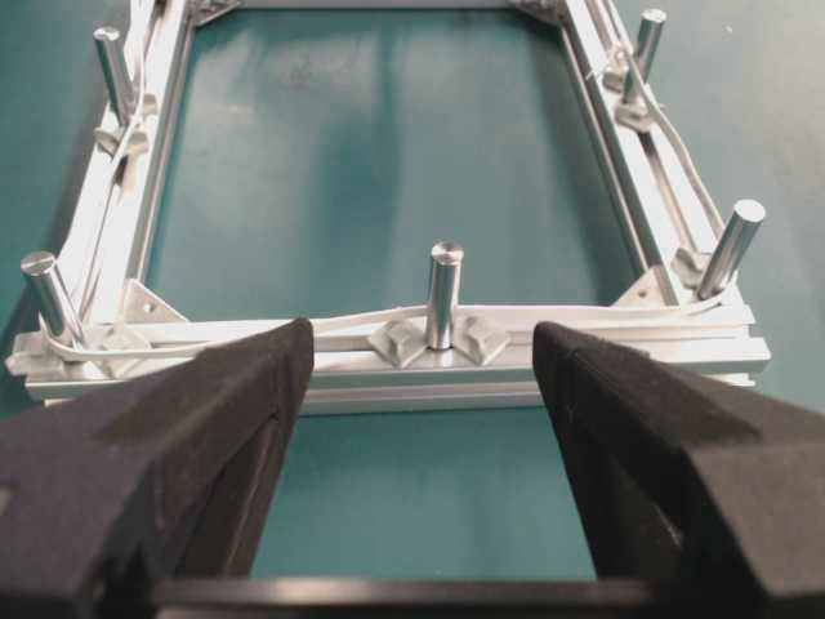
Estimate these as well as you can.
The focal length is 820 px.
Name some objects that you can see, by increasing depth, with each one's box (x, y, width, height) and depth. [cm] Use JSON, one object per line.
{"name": "metal cylindrical peg", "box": [21, 251, 64, 96], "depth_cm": 29.2}
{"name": "metal cylindrical peg", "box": [425, 241, 39, 110], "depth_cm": 30.2}
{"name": "metal cylindrical peg", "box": [697, 200, 69, 99], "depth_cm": 32.2}
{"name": "aluminum frame", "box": [6, 0, 764, 414], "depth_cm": 37.7}
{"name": "metal cylindrical peg", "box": [623, 9, 43, 95], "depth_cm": 41.6}
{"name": "metal cylindrical peg", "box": [94, 27, 43, 99], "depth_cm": 41.7}
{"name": "white cable", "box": [611, 44, 113, 191], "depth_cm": 42.9}

